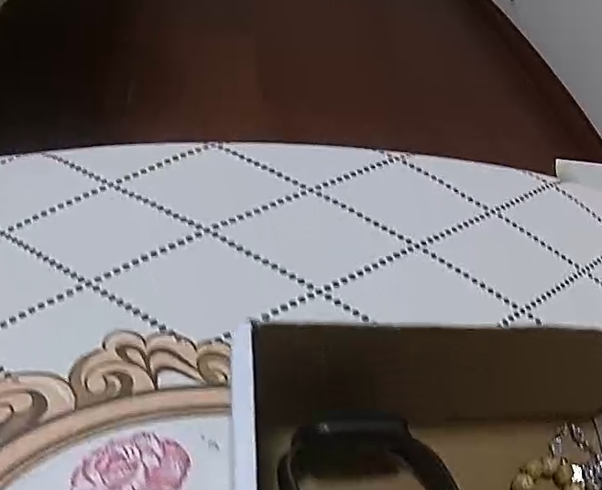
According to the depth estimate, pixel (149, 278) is 251 mm from the camera.
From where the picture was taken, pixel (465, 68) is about 1353 mm away.
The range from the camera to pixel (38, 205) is 275 mm.
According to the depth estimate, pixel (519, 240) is 303 mm from the camera.
